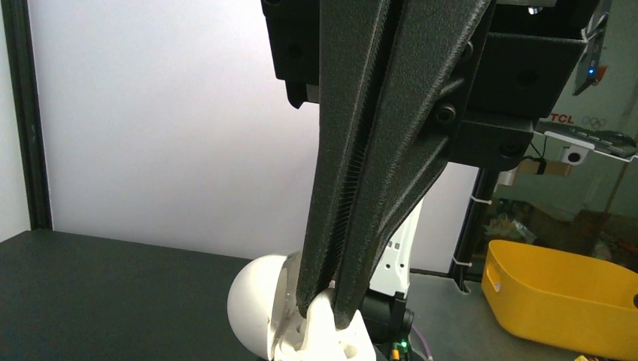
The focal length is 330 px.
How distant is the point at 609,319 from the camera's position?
55.5 cm

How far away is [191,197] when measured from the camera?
2.502ft

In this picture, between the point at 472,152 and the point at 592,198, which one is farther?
the point at 592,198

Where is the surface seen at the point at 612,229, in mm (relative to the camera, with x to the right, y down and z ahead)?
(2360, 373, 2631)

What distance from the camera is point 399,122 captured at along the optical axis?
7.5 centimetres

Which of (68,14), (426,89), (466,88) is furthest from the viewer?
(68,14)

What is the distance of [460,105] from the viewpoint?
0.328ft

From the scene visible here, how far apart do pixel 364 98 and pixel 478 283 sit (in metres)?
0.84

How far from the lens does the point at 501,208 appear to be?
286.6 cm

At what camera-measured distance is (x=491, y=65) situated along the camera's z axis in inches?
4.02

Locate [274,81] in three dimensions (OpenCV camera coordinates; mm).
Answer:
(-100, -214, 690)

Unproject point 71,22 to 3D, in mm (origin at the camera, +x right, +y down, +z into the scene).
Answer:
(-517, -333, 670)

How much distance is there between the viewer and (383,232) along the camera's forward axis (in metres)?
0.09

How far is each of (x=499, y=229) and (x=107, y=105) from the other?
10.100 ft

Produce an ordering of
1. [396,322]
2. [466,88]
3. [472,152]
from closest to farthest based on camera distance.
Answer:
[466,88] → [472,152] → [396,322]

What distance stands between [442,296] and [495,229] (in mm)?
2565

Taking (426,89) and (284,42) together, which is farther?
(284,42)

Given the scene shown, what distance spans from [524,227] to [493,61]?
3.26 metres

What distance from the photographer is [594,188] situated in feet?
8.34

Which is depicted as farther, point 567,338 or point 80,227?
point 80,227

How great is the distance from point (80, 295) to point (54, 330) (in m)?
0.09

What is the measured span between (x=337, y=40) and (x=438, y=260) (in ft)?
2.65

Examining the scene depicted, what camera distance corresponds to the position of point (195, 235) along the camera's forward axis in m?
0.79
